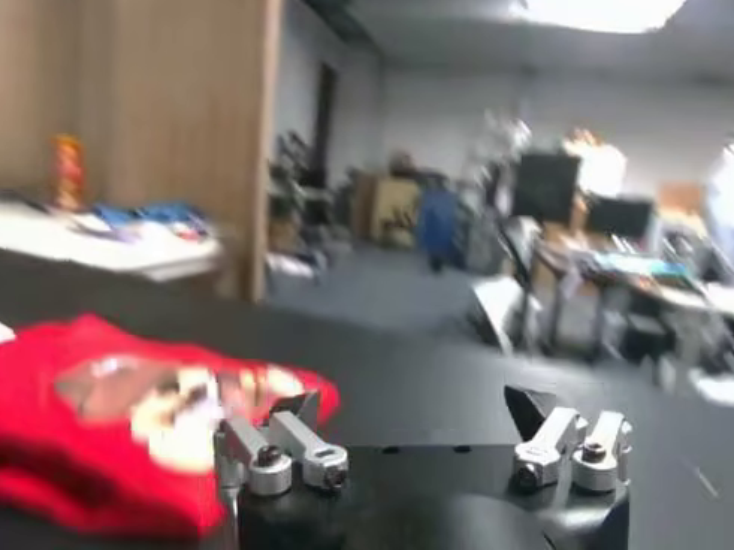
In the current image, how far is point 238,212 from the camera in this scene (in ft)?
5.435

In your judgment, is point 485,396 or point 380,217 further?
point 380,217

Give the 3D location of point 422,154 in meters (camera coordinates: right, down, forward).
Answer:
(0.851, -1.830, 7.507)

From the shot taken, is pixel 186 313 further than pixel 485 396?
Yes

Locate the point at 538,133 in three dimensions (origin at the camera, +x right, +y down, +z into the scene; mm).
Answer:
(2464, -2019, 6945)

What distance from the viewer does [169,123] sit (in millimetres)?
1602

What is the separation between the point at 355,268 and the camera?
17.990 feet

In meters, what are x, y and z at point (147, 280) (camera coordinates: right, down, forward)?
(-0.351, 0.009, 0.804)

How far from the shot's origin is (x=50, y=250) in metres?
0.951

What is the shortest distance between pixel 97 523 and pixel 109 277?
1.943ft

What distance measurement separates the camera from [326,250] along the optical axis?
5.973 metres

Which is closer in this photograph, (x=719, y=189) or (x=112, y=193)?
(x=719, y=189)

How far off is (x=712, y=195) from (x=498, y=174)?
5.550 ft

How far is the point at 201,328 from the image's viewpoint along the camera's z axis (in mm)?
626

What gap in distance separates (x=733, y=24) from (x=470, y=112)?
3.254 meters

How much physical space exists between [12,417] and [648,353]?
3.949 metres

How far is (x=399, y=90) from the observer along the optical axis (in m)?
7.486

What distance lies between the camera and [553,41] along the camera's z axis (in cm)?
610.2

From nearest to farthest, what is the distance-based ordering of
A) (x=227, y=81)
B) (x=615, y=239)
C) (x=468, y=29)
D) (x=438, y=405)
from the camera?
(x=438, y=405), (x=227, y=81), (x=615, y=239), (x=468, y=29)

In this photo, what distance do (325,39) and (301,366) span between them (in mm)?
7476

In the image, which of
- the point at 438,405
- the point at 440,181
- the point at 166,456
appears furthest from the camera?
the point at 440,181

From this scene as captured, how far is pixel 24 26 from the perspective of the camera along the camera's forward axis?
159.7 cm

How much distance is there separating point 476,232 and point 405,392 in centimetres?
599.2
